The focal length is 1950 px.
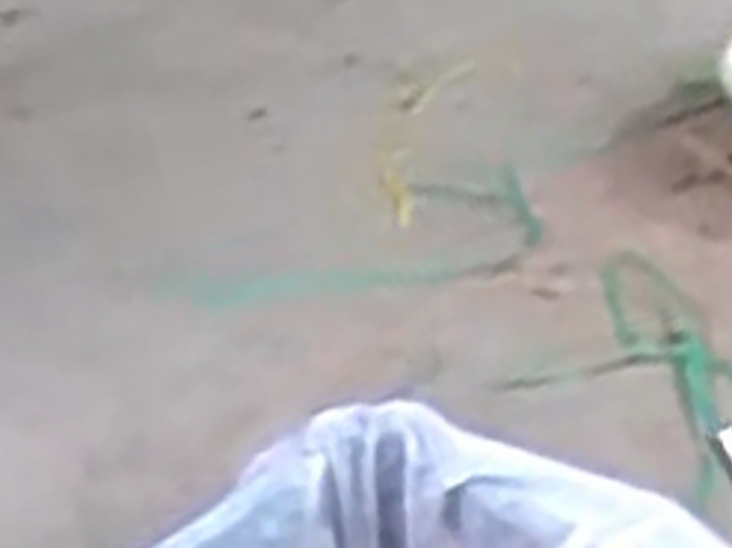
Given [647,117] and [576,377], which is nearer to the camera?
[576,377]

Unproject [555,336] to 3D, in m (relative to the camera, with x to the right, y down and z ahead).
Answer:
(0.143, 0.047, 1.467)

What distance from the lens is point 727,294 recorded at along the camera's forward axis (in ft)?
4.79

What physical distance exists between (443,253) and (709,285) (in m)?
0.25

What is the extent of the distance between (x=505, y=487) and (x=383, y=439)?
0.07 metres

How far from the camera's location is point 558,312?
4.839 feet

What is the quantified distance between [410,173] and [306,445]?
2.482 feet

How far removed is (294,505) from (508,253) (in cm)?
70.0

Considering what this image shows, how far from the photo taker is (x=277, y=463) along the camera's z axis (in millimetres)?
870

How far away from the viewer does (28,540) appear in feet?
4.54

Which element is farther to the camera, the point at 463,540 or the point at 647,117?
the point at 647,117

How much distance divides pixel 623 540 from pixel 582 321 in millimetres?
660

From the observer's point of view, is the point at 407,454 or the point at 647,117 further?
the point at 647,117

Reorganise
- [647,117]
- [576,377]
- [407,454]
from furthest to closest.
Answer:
[647,117] > [576,377] > [407,454]

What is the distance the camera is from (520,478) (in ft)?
2.75

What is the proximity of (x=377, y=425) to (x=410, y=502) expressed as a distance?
3.9cm

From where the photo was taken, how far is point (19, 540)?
1.39m

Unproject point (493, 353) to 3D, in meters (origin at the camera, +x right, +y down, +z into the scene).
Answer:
(0.096, 0.060, 1.464)

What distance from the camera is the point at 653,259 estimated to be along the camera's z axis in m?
1.49

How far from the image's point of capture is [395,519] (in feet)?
2.91

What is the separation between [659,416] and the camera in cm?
134.1

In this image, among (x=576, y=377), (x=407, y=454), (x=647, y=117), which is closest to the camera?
(x=407, y=454)

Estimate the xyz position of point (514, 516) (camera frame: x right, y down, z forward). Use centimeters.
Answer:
(6.3, 10.3, 82.3)
